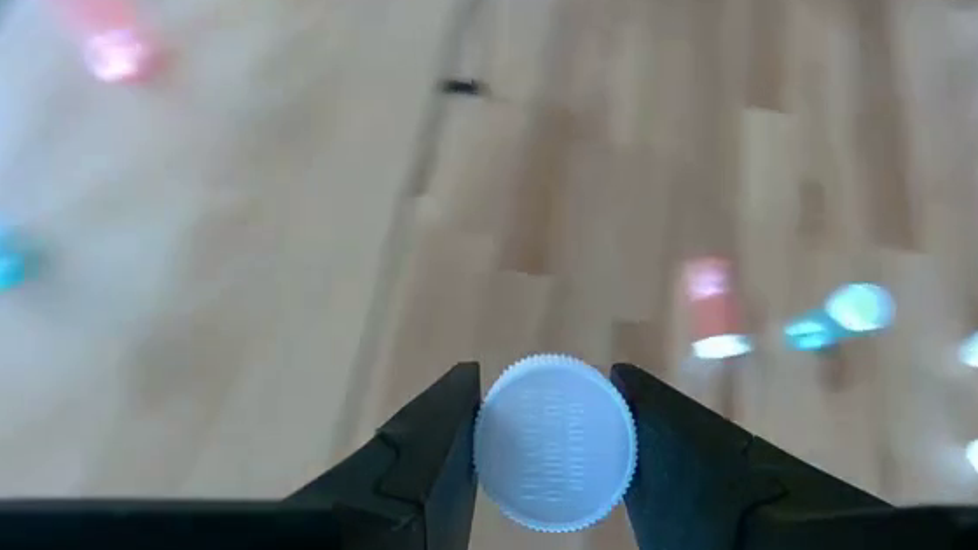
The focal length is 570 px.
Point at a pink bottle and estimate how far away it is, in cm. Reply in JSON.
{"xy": [117, 41], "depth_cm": 23.5}
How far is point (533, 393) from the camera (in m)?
0.09
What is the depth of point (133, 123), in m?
0.23
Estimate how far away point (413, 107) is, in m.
0.24
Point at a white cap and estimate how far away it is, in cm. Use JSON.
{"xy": [556, 446], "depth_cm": 8.9}
